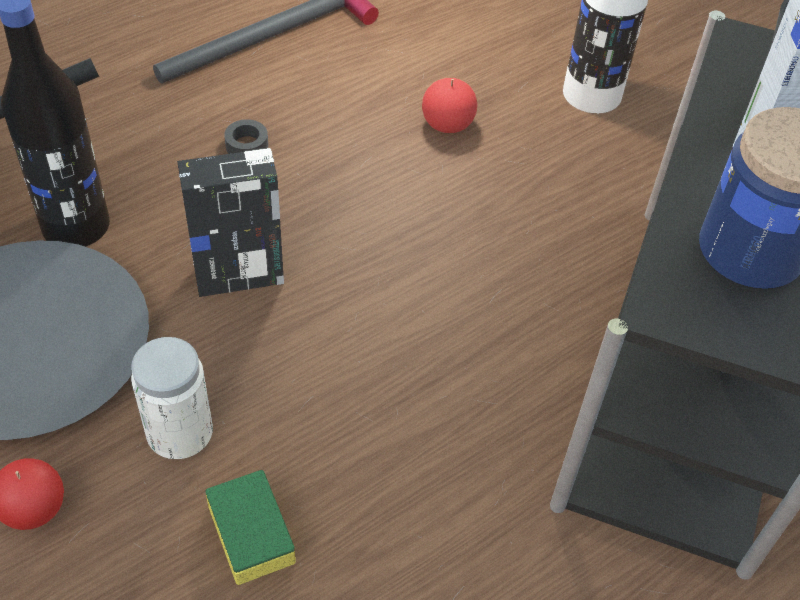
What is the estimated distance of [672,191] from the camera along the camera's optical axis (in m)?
0.910

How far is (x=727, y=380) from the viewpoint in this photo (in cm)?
96.1

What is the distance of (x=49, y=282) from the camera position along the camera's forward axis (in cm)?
117.6

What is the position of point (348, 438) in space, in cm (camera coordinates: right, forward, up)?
(-5.1, 108.0, -13.6)

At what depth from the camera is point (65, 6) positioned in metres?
1.475

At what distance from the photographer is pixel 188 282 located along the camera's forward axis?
1.192 meters

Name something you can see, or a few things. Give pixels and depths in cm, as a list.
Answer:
- jar [172, 397]: 97.6 cm

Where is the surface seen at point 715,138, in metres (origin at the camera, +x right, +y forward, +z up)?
(0.274, 0.952, 0.140)

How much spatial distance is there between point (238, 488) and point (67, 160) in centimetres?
38.4

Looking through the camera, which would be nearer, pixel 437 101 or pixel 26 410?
pixel 26 410

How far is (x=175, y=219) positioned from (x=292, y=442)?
32.6cm

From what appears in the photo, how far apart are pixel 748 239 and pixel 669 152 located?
0.406m

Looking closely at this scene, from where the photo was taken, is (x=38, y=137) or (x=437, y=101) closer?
(x=38, y=137)

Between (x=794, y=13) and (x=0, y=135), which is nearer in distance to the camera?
(x=794, y=13)

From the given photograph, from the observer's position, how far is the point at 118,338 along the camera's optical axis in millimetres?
1129

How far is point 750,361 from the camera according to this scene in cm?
80.5

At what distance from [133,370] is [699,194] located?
512 mm

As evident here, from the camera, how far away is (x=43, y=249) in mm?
1191
